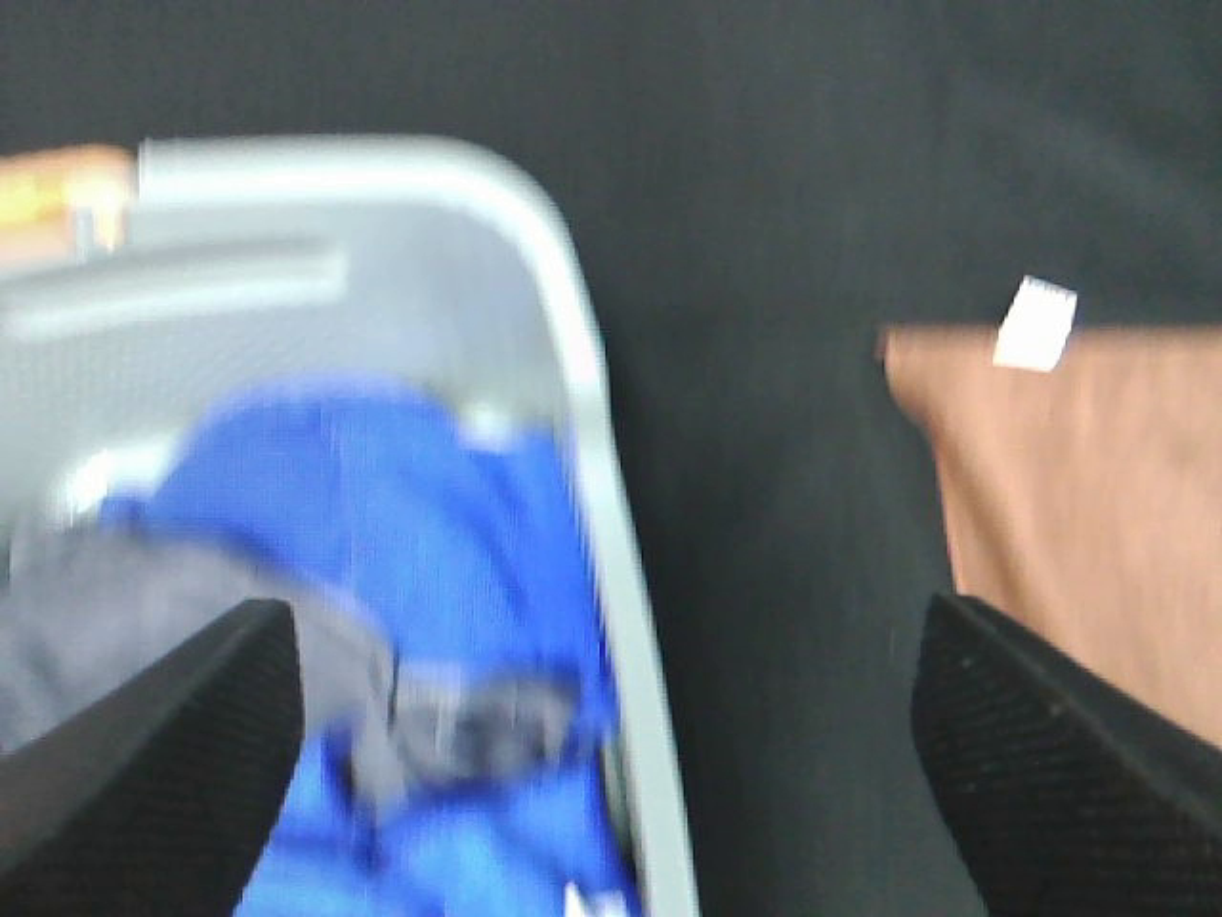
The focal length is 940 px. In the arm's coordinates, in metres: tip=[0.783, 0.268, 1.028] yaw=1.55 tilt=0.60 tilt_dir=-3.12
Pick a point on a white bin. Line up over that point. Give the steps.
White bin: pixel (413, 258)
Going straight down, the gripper lands at: (605, 651)
Offset right in the picture ≈ -0.069 m
Offset up in the picture ≈ 0.133 m
Picture right, in the arm's axes = (cos(yaw), sin(yaw)) = (cos(1.55), sin(1.55)) = (0.021, 1.000)
Picture up, in the arm's axes = (-sin(yaw), cos(yaw)) = (-1.000, 0.021)
Move = offset right · picture right + offset up · picture up = -0.069 · (0.021, 1.000) + 0.133 · (-1.000, 0.021) = (-0.134, -0.066) m
New position = tip + move = (0.783, 0.268) + (-0.134, -0.066) = (0.649, 0.202) m
Length of the move = √((-0.134)² + (-0.066)²) = 0.149 m
Lined up before moving (within 0.02 m)? 0.149 ≥ 0.02, so no
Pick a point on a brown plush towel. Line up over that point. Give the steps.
Brown plush towel: pixel (1079, 469)
Going straight down, the gripper lands at: (605, 651)
Offset right in the picture ≈ 0.214 m
Offset up in the picture ≈ 0.084 m
Picture right, in the arm's axes = (cos(yaw), sin(yaw)) = (cos(1.55), sin(1.55)) = (0.021, 1.000)
Picture up, in the arm's axes = (-sin(yaw), cos(yaw)) = (-1.000, 0.021)
Move = offset right · picture right + offset up · picture up = 0.214 · (0.021, 1.000) + 0.084 · (-1.000, 0.021) = (-0.080, 0.216) m
New position = tip + move = (0.783, 0.268) + (-0.080, 0.216) = (0.703, 0.484) m
Length of the move = √((-0.080)² + 0.216²) = 0.230 m
Lined up before moving (within 0.02 m)? 0.230 ≥ 0.02, so no
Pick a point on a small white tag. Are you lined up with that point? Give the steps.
Small white tag: pixel (1033, 333)
Going straight down, the gripper lands at: (605, 651)
Offset right in the picture ≈ 0.202 m
Offset up in the picture ≈ 0.151 m
Picture right, in the arm's axes = (cos(yaw), sin(yaw)) = (cos(1.55), sin(1.55)) = (0.021, 1.000)
Picture up, in the arm's axes = (-sin(yaw), cos(yaw)) = (-1.000, 0.021)
Move = offset right · picture right + offset up · picture up = 0.202 · (0.021, 1.000) + 0.151 · (-1.000, 0.021) = (-0.147, 0.205) m
New position = tip + move = (0.783, 0.268) + (-0.147, 0.205) = (0.636, 0.473) m
Length of the move = √((-0.147)² + 0.205²) = 0.252 m
Lined up (within 0.02 m)? 0.252 ≥ 0.02, so no
